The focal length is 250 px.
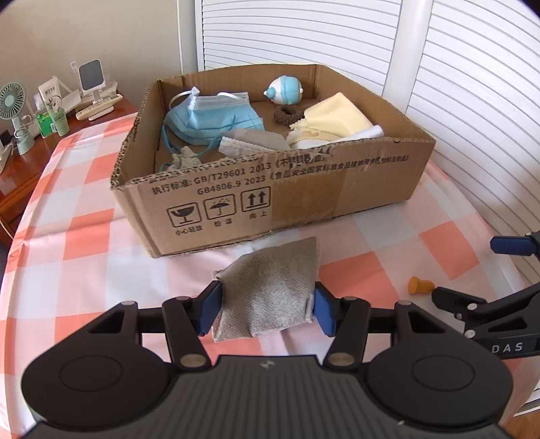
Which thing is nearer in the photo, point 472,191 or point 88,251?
point 88,251

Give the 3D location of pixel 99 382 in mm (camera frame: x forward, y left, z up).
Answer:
(43, 42, -39)

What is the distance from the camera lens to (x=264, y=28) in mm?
509

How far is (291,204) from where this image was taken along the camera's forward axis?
18.3 cm

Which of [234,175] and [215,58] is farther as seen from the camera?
[215,58]

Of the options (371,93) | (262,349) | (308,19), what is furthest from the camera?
(308,19)

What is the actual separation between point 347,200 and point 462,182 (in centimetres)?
30.4

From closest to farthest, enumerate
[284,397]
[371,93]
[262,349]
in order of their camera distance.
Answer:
[284,397] → [262,349] → [371,93]

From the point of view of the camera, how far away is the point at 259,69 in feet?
1.04

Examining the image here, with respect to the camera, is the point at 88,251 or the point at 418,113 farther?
the point at 418,113

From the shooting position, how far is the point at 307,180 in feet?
0.55

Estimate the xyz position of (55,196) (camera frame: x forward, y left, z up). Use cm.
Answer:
(22.9, 26.3, 3.8)

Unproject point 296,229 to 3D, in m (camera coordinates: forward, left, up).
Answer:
(0.210, -0.024, -0.002)

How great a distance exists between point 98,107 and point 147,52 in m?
0.38

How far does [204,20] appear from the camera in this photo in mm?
646

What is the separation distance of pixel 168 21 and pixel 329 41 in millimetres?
643

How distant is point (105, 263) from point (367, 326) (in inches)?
7.98

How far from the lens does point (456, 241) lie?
0.660ft

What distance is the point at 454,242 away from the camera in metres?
0.20

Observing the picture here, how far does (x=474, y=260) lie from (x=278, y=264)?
0.667 feet

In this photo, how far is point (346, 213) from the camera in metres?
0.21

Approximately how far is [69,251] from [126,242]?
0.220 feet

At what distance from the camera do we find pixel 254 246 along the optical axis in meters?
0.20
